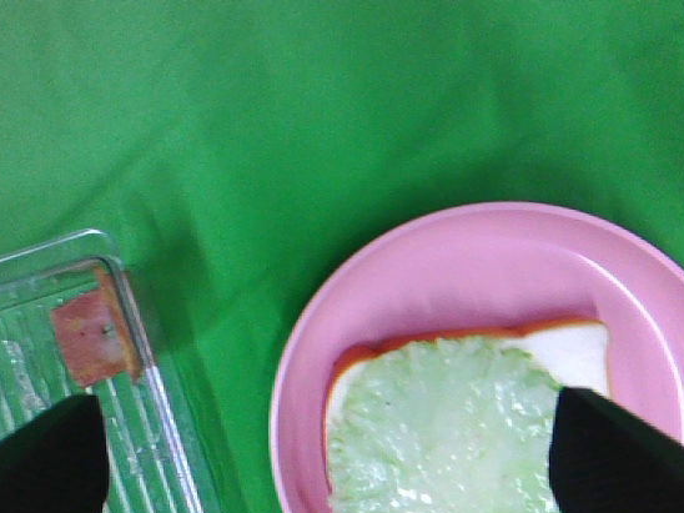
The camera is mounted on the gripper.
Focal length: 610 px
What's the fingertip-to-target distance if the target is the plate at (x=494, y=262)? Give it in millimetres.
188 millimetres
